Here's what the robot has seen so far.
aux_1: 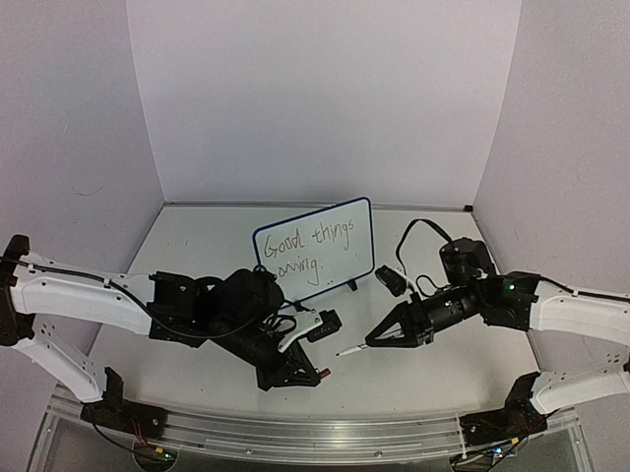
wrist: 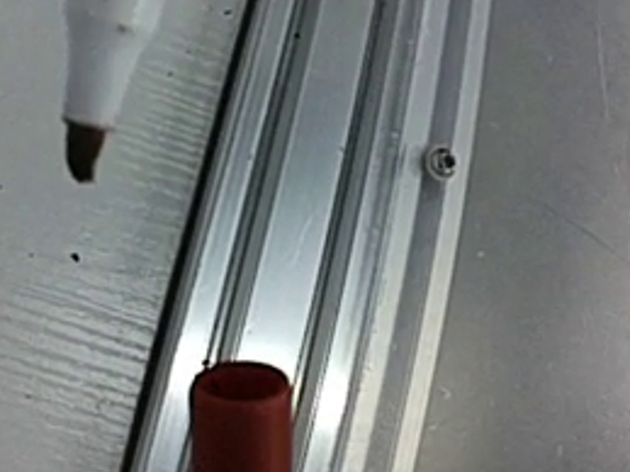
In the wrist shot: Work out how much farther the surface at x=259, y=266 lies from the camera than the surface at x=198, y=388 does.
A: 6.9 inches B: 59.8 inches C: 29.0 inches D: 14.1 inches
A
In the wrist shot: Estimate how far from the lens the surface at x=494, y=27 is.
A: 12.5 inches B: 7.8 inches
A
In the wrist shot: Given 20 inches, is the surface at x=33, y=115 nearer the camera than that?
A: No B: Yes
B
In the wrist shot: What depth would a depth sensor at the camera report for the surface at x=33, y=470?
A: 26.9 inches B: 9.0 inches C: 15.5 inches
B
